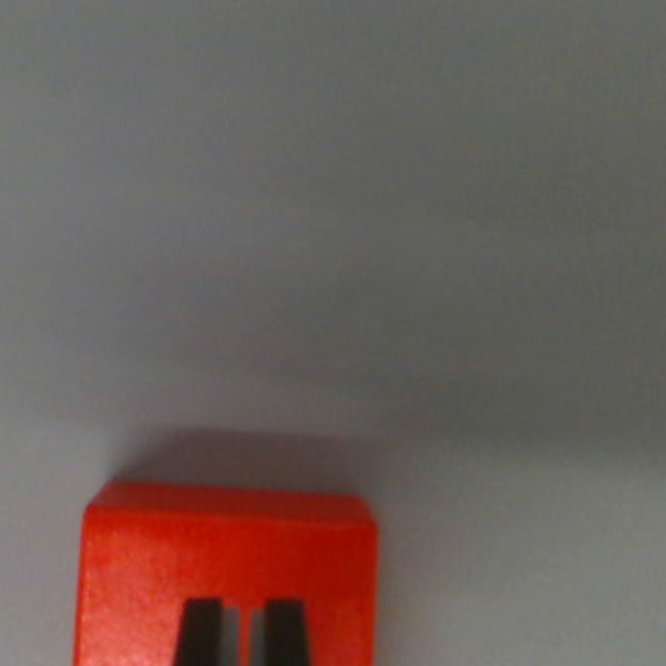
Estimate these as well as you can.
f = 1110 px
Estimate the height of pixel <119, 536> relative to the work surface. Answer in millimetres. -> Its height is 22 millimetres.
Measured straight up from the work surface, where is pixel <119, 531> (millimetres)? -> Its height is 22 millimetres.
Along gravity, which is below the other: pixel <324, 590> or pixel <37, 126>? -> It's pixel <37, 126>.
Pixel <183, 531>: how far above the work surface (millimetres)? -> Its height is 22 millimetres.
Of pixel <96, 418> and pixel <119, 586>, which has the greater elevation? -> It's pixel <119, 586>.
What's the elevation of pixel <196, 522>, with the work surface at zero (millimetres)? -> It's 22 millimetres up.
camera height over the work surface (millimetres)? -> It's 187 millimetres up.
